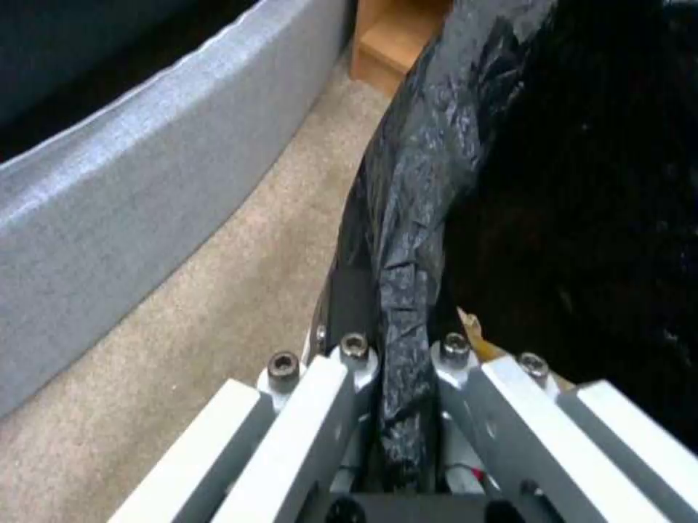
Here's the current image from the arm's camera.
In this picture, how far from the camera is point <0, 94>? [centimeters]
28.1 centimeters
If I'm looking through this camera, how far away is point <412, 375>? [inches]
3.5 inches
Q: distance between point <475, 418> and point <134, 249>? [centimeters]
43.0 centimeters
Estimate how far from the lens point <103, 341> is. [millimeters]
434 millimeters
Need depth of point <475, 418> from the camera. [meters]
0.086 meters
